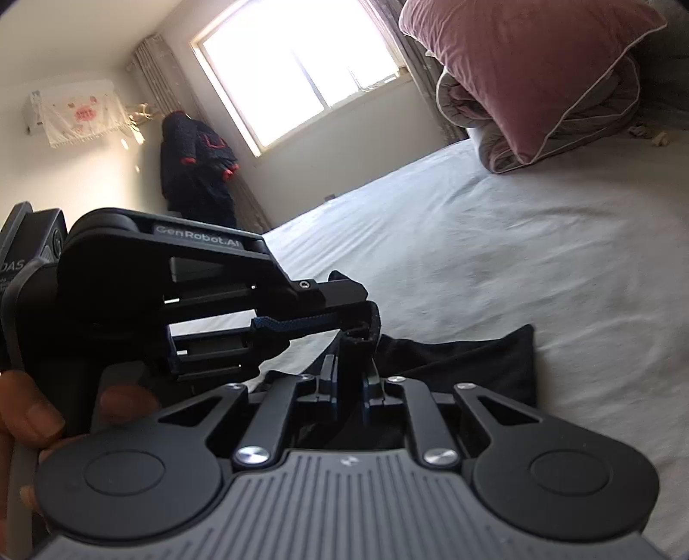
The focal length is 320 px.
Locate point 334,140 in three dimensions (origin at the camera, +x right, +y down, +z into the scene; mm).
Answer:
(-96, -1089, 2211)

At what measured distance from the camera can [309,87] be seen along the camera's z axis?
2.130 m

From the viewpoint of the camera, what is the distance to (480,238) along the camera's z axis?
1.323 ft

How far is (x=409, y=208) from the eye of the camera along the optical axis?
701 millimetres

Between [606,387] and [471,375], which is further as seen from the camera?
[471,375]

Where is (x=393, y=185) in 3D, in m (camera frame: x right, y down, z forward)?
(0.151, -0.333, 1.007)

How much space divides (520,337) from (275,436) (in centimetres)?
20.8

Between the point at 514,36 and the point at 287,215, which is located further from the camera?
the point at 287,215

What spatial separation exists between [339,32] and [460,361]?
2567mm

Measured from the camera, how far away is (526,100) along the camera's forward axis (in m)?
0.389

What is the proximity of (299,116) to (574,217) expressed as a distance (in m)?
2.414

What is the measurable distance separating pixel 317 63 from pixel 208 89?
944 mm

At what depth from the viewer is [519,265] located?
31.0 cm

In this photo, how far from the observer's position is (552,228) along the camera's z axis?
32.5 cm

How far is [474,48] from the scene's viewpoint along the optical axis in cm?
41.4

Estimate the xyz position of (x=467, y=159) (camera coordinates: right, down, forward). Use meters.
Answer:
(0.351, -0.372, 0.836)

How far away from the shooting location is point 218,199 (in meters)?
2.181

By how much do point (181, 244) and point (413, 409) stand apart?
0.294 feet

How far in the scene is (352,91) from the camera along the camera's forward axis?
2.108 metres

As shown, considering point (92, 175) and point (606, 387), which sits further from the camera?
point (92, 175)

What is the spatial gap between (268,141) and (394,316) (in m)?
2.485

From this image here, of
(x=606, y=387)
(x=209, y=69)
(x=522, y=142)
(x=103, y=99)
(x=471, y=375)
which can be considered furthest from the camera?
(x=209, y=69)

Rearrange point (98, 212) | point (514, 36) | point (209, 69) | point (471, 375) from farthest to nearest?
point (209, 69), point (514, 36), point (471, 375), point (98, 212)
